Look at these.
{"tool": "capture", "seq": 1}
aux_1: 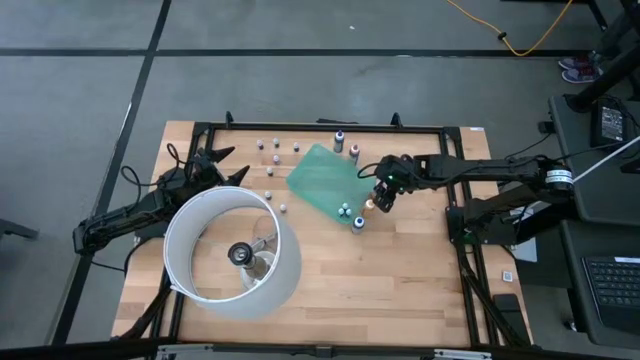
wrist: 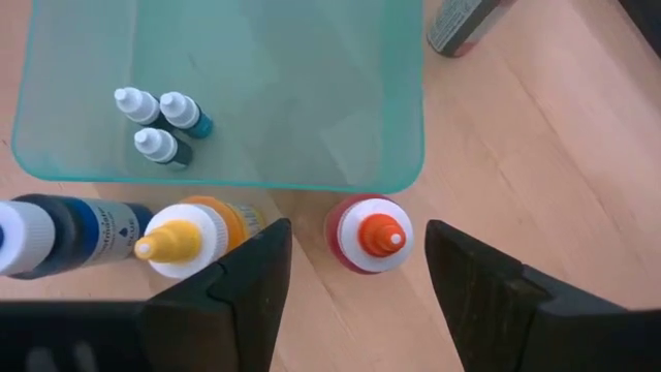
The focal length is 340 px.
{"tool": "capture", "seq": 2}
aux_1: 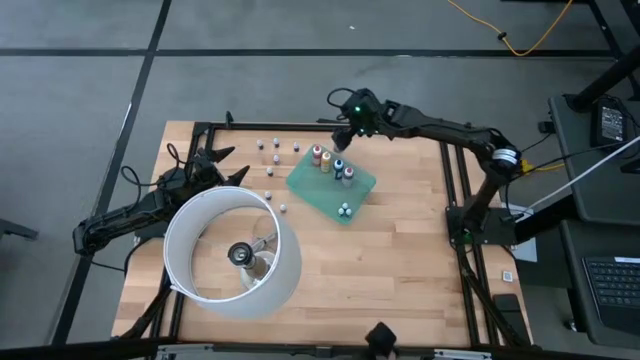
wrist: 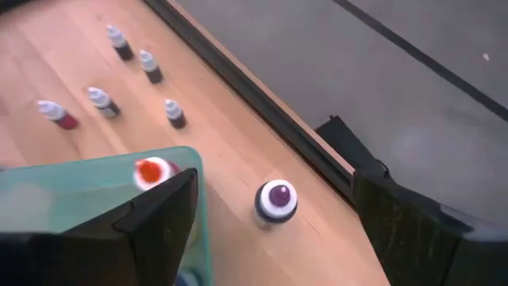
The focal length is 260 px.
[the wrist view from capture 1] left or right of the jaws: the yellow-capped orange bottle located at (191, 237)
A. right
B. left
B. left
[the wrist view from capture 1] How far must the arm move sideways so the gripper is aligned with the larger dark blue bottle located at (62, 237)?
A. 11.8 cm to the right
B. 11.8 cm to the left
B. 11.8 cm to the left
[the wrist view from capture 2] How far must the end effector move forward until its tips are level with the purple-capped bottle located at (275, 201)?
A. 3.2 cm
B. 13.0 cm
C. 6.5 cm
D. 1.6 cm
C. 6.5 cm
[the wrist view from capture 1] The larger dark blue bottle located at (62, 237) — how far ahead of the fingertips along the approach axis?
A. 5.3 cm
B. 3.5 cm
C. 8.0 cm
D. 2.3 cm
D. 2.3 cm
